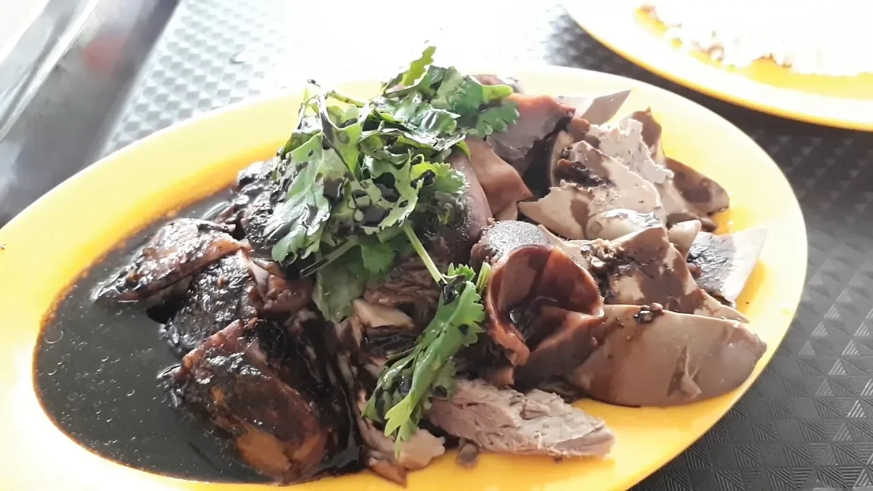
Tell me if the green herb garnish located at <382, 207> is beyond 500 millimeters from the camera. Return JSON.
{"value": false}
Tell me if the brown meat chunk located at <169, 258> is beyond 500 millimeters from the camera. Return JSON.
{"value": false}
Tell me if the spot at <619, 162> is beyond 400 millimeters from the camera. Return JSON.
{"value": false}
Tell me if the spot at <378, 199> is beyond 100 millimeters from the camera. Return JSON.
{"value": true}
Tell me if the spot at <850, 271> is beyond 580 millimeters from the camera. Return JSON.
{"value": false}
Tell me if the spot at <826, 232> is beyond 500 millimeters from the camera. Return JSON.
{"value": false}
